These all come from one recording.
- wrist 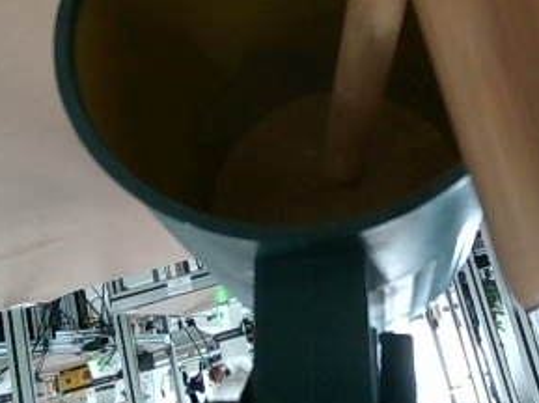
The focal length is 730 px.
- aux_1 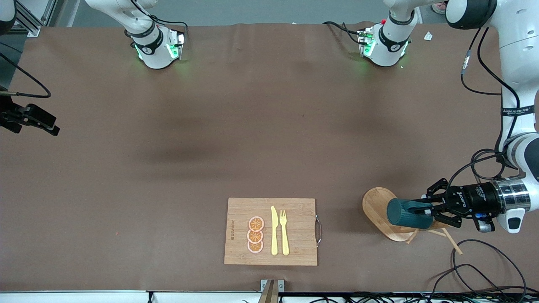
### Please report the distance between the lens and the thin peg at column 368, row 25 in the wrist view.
10.6 centimetres.

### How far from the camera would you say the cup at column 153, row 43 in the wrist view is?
15.8 centimetres.

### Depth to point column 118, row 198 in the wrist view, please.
113.6 centimetres.

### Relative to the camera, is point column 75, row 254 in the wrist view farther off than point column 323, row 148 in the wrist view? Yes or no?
Yes.

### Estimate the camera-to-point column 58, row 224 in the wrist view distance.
120.0 centimetres.

